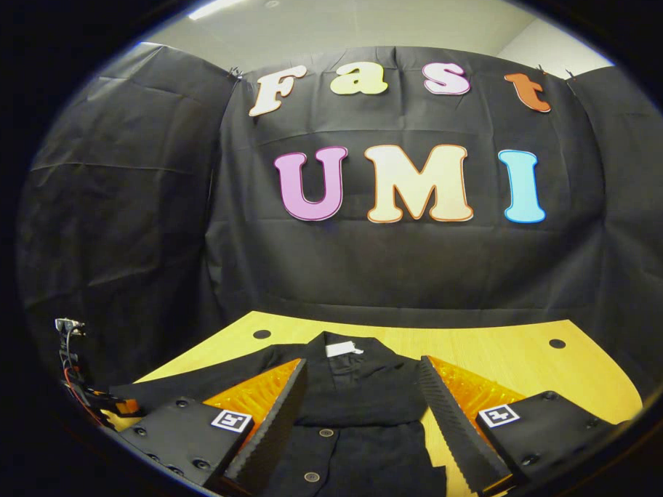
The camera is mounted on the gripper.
Query: Tell me if the black buttoned jacket seen at [362, 396] is farther away than the spot at [241, 229]. (yes/no)
Result: No
Query: depth from camera for the spot at [161, 330]
Give it in millimetres.
Result: Approximately 695 millimetres
Query: Check if the spot at [444, 102] is closer to camera than the spot at [306, 342]. (yes/no)
Result: No
Query: How far away from the viewer does the spot at [274, 214] sit? Give it in millimetres.
Result: Approximately 907 millimetres
